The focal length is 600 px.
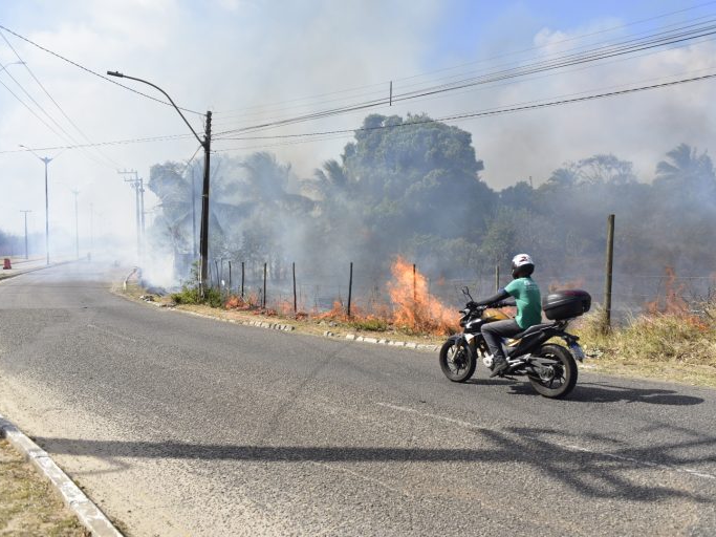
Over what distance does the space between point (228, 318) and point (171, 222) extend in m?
46.8

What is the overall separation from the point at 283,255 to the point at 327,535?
51.4m

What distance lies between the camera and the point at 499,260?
4624 centimetres

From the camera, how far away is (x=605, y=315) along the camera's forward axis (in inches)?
444

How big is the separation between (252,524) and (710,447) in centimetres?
385

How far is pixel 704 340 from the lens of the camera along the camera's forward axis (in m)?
9.61

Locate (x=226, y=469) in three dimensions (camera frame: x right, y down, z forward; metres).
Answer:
(-1.05, 1.61, 4.81)

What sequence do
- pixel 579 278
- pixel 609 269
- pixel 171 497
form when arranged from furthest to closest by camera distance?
pixel 579 278 → pixel 609 269 → pixel 171 497

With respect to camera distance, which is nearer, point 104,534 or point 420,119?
point 104,534

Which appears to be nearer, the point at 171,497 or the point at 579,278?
the point at 171,497

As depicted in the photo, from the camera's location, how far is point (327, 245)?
55749 millimetres

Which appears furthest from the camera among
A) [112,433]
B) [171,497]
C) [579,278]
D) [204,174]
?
[579,278]

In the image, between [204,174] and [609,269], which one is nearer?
[609,269]

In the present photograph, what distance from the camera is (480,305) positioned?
7735 millimetres

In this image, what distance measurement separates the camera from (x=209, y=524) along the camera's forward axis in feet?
12.8

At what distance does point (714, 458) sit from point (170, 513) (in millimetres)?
4179

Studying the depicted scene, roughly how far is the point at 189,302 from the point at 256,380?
1431cm

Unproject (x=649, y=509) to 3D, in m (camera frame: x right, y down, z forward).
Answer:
(1.89, 1.56, 3.87)

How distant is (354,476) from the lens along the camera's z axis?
4571mm

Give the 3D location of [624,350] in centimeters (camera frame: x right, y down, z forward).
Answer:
(450, 139, 1009)

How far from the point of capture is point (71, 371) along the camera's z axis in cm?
886

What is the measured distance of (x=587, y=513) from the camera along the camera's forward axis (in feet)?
12.6

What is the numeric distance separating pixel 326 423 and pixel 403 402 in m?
1.18
